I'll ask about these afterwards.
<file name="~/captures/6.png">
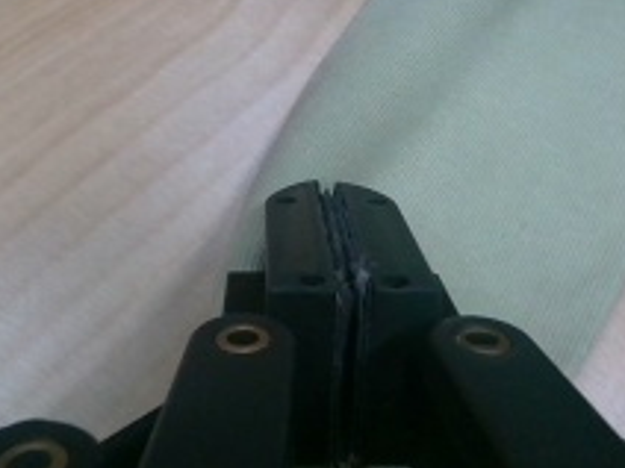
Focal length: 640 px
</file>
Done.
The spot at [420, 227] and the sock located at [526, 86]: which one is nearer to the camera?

The spot at [420, 227]

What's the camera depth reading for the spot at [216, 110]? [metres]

0.125 meters

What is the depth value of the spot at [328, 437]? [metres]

0.078 meters

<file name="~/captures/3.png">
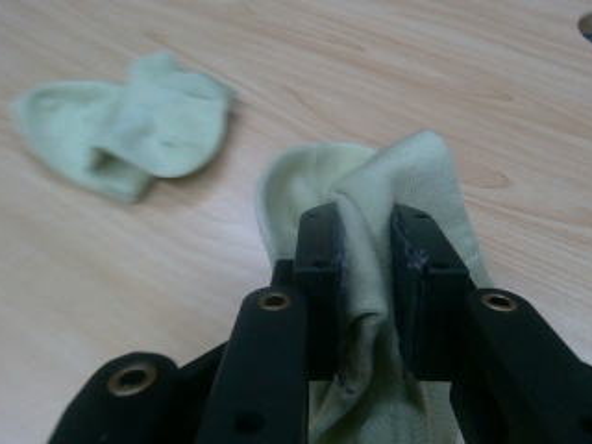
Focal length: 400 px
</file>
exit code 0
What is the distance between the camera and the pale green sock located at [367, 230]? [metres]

0.105 meters

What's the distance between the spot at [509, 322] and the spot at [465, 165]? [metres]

0.161 meters

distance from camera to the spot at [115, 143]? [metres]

0.197 meters

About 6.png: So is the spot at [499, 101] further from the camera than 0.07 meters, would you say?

Yes

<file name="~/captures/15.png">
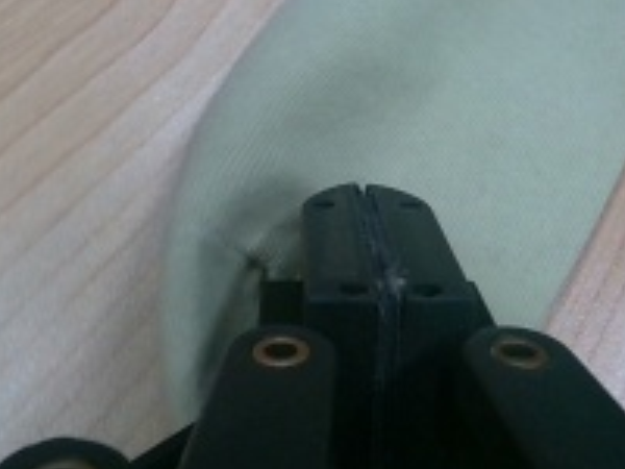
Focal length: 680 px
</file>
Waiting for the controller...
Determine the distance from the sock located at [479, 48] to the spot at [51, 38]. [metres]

0.080 meters

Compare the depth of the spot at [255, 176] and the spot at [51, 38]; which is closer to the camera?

The spot at [255, 176]

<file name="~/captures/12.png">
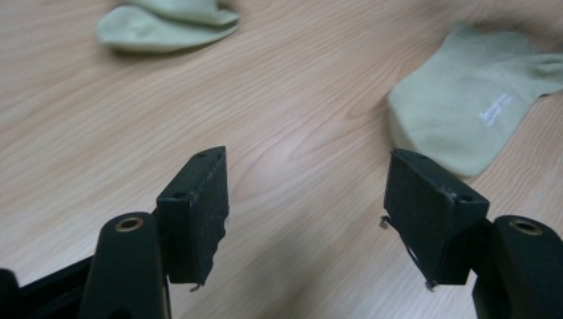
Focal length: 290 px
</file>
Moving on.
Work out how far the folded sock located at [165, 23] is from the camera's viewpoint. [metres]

0.203 meters

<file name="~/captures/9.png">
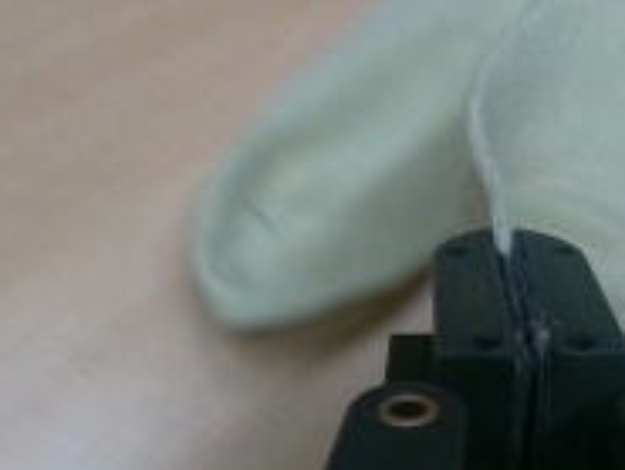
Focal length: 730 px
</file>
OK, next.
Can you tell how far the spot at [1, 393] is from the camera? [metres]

0.177 meters

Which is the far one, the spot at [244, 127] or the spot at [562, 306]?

The spot at [244, 127]

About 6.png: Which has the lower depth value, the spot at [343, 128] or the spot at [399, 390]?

The spot at [399, 390]

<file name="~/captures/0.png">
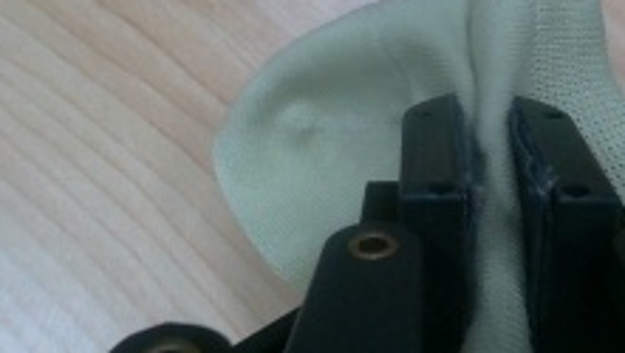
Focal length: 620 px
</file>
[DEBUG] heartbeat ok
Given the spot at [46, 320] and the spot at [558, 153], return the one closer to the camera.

The spot at [558, 153]

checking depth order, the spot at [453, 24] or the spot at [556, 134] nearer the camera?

The spot at [556, 134]

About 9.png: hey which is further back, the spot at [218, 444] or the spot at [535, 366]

The spot at [218, 444]

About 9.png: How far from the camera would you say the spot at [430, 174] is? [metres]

0.200 meters

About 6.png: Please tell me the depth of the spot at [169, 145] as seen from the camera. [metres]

0.120 meters

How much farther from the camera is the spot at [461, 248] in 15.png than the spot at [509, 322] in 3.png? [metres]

0.038 meters

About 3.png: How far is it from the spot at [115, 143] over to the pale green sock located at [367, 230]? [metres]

0.144 meters

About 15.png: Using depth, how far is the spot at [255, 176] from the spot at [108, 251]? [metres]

0.030 meters

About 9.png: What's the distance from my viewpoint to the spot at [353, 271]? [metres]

0.186 meters

